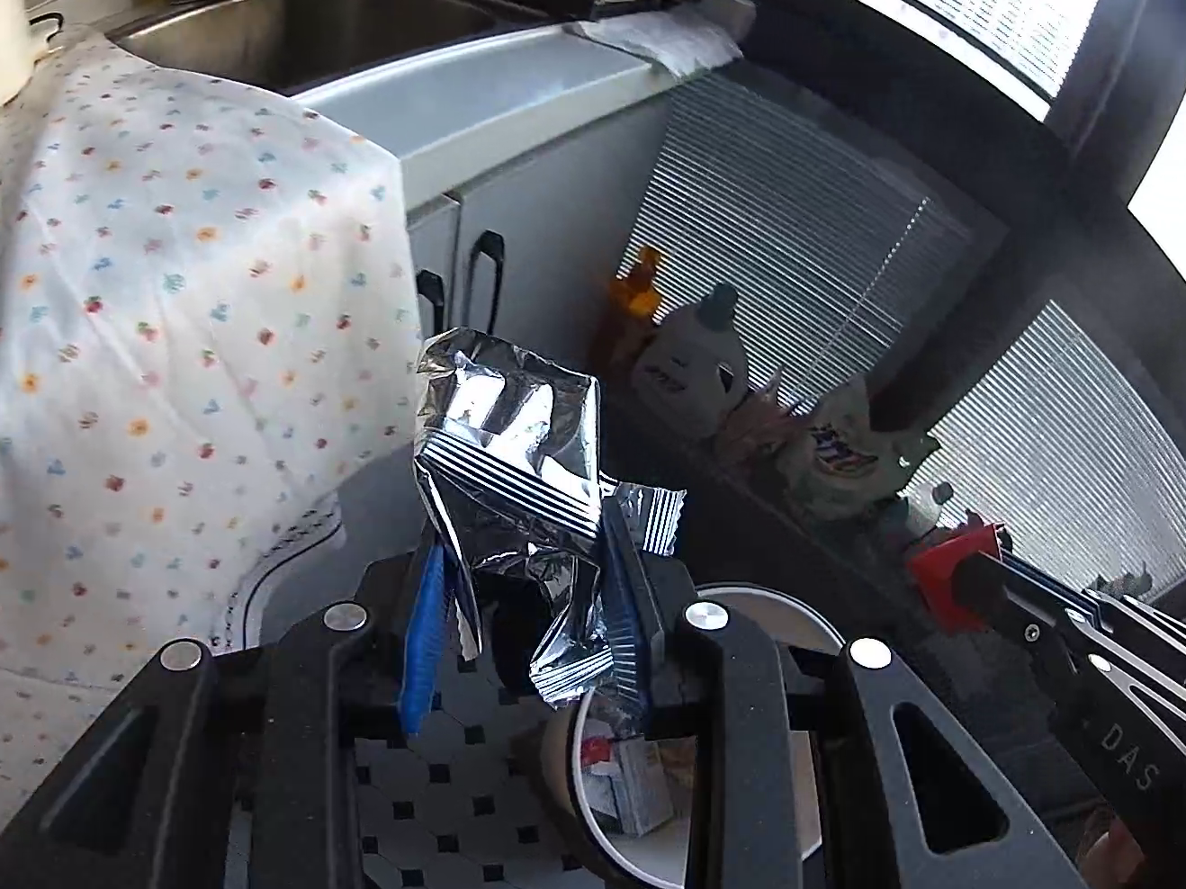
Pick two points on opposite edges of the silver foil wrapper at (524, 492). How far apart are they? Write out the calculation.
Real size ≈ 6.3 cm
Opposite edges: (456, 622), (587, 375)
Size in the image = √((587 - 456)² + (622 - 375)²) = 280 px
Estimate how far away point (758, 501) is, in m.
0.787
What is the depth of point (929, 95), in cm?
43.4
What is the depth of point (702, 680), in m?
0.068
